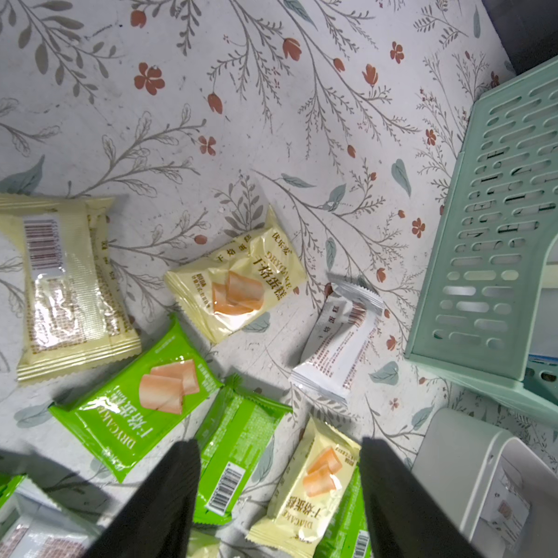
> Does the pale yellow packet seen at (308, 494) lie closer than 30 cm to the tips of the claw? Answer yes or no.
yes
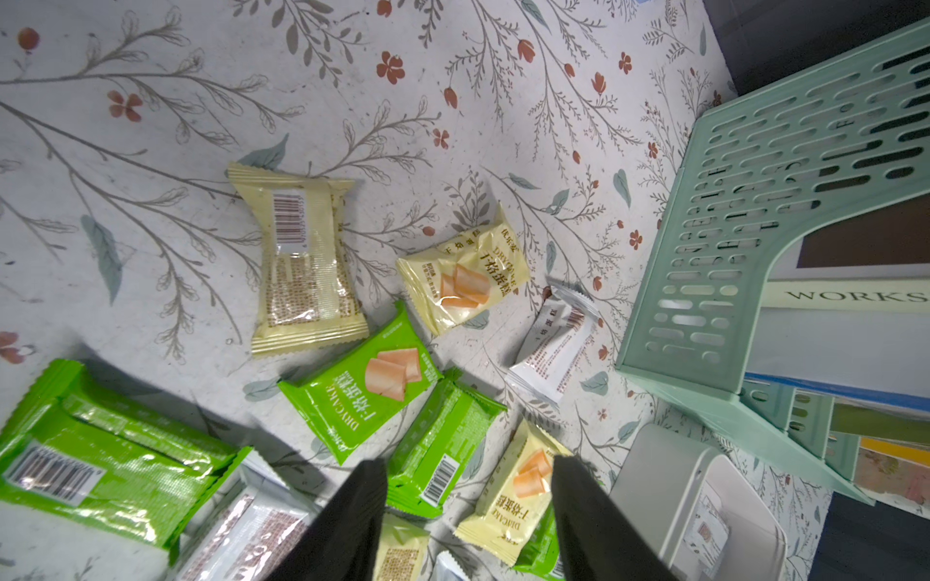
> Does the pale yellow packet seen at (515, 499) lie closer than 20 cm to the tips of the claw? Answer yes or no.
yes
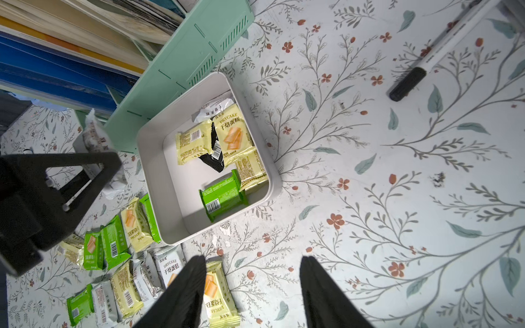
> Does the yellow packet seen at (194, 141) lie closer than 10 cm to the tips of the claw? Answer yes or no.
no
